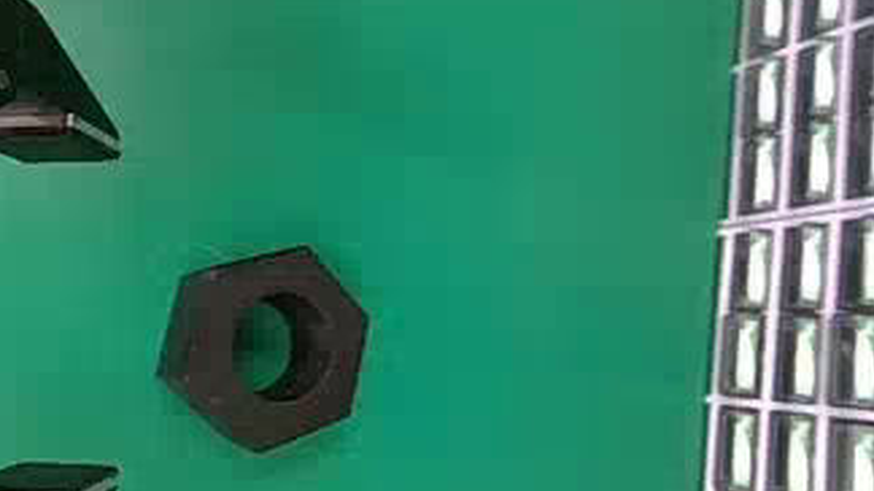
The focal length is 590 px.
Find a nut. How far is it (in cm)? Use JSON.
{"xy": [206, 349], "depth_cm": 25.0}
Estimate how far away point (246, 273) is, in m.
0.259
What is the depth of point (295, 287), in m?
0.272
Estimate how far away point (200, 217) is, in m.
0.301
